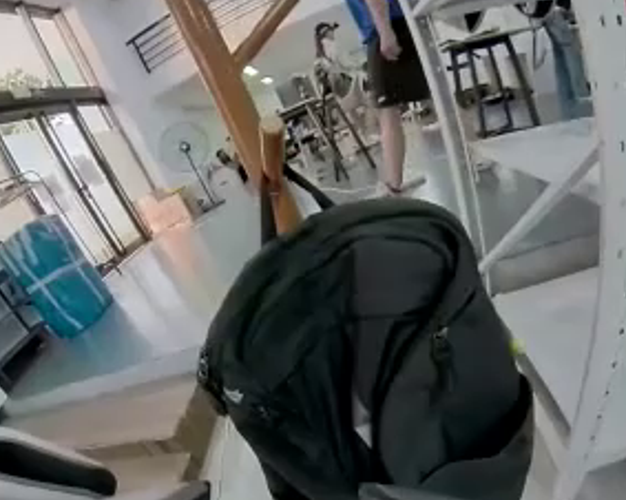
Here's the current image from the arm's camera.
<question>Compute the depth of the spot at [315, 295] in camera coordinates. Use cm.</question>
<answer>29.9 centimetres</answer>
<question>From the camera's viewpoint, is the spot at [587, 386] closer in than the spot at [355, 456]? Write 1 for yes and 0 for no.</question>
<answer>0</answer>
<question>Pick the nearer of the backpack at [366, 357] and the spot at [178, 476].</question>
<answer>The backpack at [366, 357]</answer>
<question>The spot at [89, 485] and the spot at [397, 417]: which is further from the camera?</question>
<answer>The spot at [397, 417]</answer>
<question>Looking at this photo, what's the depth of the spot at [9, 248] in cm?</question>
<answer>195.6 centimetres</answer>
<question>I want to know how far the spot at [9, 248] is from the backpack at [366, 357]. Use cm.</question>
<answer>282.8 centimetres</answer>
